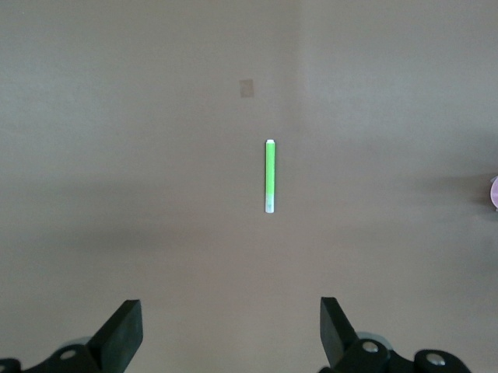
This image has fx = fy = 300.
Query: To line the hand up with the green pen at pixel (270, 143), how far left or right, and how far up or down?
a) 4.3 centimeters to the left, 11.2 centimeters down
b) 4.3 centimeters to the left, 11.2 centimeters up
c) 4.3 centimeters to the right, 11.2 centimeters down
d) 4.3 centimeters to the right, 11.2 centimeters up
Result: d
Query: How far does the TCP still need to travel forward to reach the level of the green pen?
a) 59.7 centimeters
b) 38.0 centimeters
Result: b
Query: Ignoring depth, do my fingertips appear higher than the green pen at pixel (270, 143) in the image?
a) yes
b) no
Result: b
